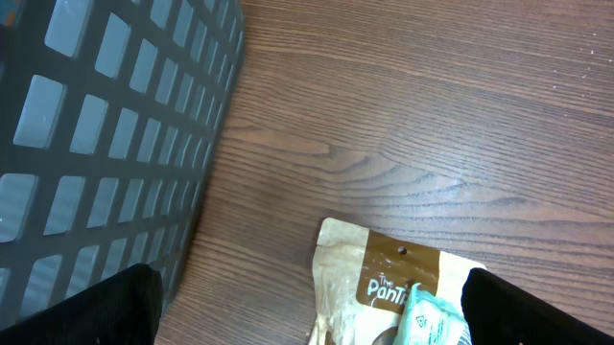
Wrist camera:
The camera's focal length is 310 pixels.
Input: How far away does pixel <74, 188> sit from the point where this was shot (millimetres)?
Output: 135
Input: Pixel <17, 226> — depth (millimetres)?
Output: 114
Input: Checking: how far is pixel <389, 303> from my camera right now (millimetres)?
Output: 265
